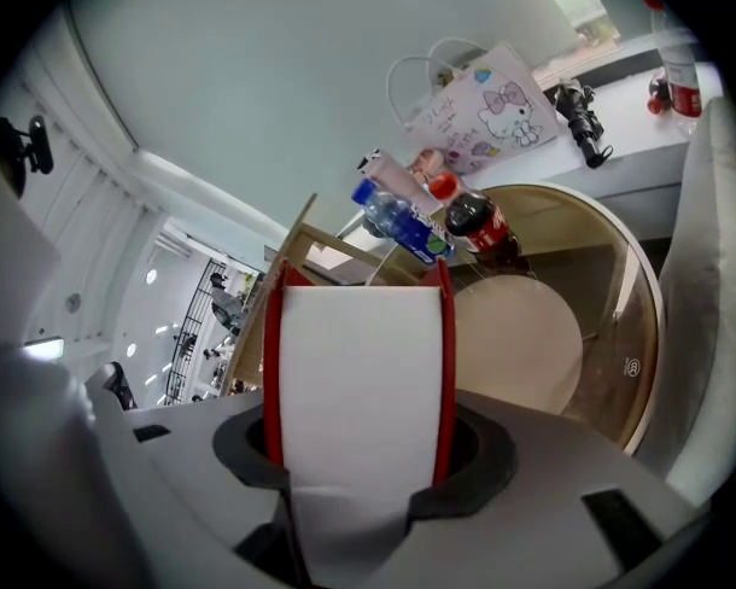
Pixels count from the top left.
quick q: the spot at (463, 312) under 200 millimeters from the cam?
No
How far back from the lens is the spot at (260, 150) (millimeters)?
~670 millimeters
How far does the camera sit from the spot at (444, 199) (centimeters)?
~17.3 centimeters
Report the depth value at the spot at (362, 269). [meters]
~1.277 meters
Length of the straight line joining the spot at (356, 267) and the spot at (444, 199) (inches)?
~43.1 inches
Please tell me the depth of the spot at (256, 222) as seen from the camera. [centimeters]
~121.9 centimeters
